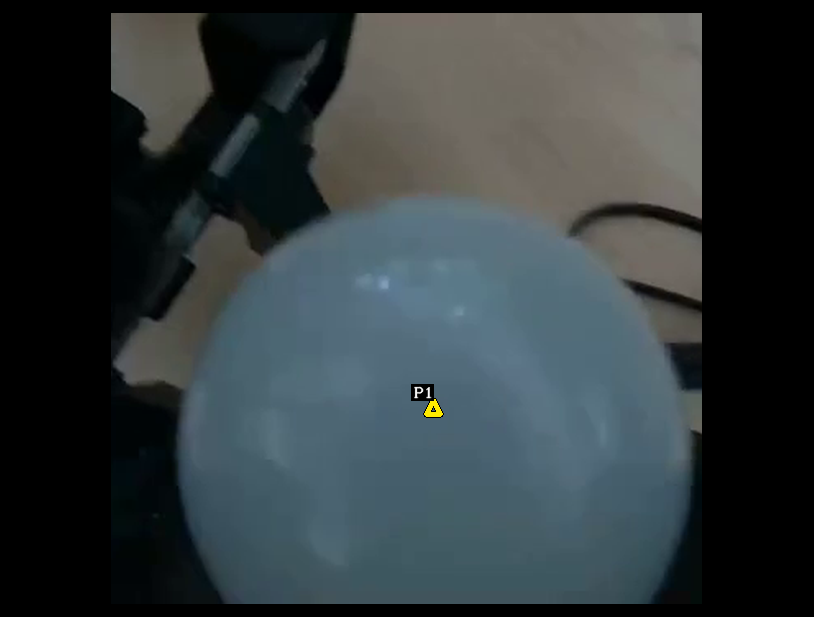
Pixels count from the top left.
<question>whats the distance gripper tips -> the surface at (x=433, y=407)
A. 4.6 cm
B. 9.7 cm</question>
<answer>A. 4.6 cm</answer>
